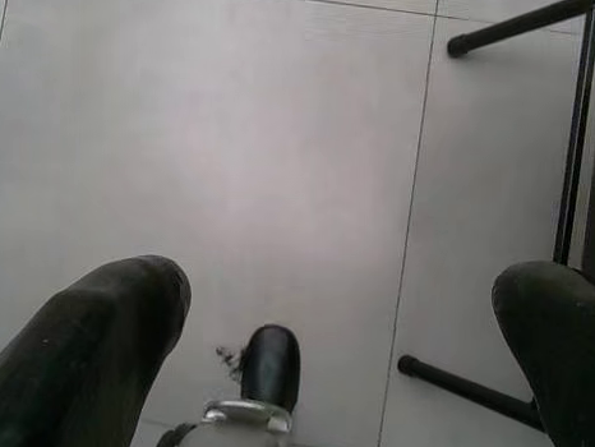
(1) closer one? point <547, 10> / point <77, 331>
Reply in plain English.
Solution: Point <77, 331> is closer to the camera.
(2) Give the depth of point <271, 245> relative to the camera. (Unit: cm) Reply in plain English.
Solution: About 66.5 centimeters.
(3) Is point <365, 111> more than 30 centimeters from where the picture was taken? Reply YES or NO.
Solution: YES.
